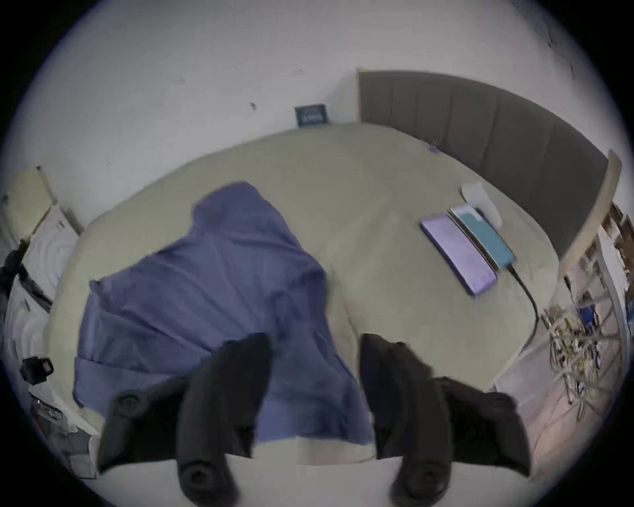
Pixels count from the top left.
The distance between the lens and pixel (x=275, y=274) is 236 mm.
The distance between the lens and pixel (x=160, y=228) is 399 mm.
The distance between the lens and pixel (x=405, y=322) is 215 mm.
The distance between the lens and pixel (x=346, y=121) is 945 mm.
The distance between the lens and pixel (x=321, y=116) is 890 mm.
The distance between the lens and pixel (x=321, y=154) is 544 mm.
